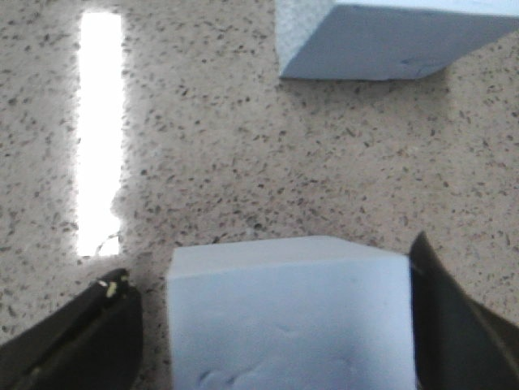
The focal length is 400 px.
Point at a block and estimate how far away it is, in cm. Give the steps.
Pixel: (359, 40)
Edges: (276, 40), (494, 40)
Span in the image = 494 - 276 = 218 px
Real span ≈ 7.1 cm
Distance from the camera = focal length × real span / span in the image = 400 × 7.1 / 218 = 13.0 cm
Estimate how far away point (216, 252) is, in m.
0.123
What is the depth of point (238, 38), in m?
0.153
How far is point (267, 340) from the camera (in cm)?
9.1
